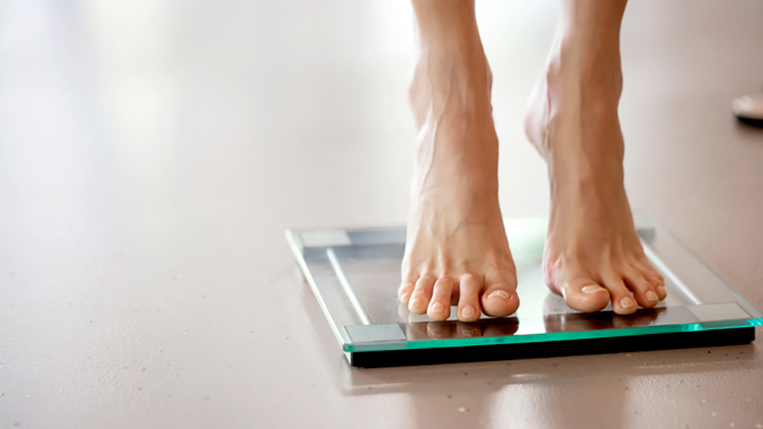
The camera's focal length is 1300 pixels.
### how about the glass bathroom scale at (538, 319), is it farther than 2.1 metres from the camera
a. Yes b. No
b

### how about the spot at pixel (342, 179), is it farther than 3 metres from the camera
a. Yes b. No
b

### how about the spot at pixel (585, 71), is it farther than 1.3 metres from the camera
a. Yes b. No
b

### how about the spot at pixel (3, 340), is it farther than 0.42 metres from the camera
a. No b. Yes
b

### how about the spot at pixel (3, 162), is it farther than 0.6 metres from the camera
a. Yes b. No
a

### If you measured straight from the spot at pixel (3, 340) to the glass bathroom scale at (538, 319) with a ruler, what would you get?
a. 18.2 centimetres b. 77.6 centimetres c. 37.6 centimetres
c

